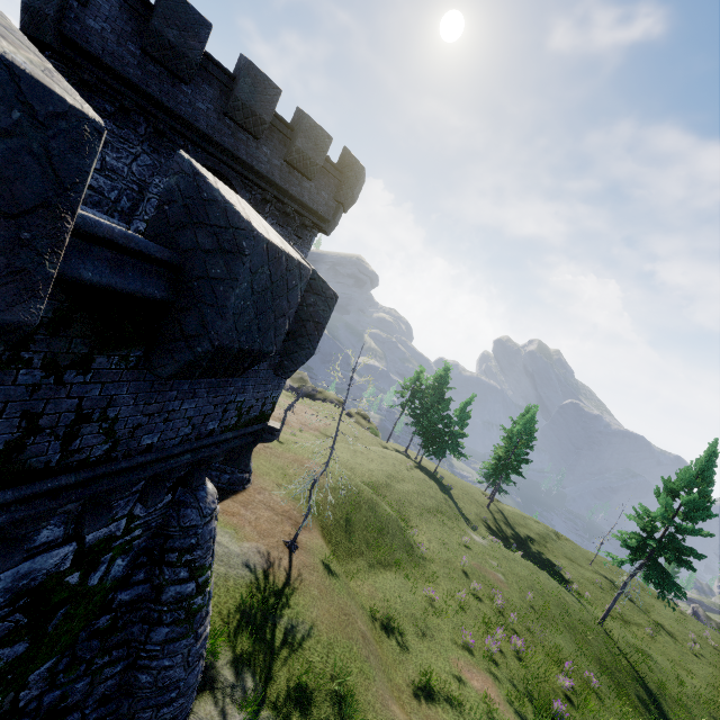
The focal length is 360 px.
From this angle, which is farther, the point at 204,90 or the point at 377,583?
the point at 377,583

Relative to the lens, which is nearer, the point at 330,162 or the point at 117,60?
the point at 117,60

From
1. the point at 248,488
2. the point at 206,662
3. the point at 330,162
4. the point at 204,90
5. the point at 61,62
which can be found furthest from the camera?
the point at 248,488

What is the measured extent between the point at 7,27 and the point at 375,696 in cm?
1462

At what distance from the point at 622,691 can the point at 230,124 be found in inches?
1382

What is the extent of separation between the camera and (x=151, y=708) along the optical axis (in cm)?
683

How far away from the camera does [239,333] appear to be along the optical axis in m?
4.02

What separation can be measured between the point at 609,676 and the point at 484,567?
805 centimetres

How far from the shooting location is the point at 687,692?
24.2 metres

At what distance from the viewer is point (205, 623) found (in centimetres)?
760

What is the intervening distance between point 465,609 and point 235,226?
2191 cm

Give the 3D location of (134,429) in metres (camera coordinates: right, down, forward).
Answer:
(-2.67, 0.82, 4.26)

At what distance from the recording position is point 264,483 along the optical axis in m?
18.0

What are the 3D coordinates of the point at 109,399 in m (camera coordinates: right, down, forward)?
(-2.62, 0.42, 3.77)

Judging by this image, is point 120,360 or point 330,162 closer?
point 120,360

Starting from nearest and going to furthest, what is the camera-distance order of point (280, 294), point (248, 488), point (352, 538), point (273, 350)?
point (280, 294)
point (273, 350)
point (248, 488)
point (352, 538)

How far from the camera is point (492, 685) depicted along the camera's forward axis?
14.0 meters

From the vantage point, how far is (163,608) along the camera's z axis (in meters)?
6.70

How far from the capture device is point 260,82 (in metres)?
12.2

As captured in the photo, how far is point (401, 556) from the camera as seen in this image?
20.4m

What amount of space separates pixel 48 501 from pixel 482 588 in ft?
80.1

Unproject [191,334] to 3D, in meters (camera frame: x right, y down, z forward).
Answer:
(-1.79, -0.27, 3.82)

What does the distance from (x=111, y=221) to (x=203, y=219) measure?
6.82m
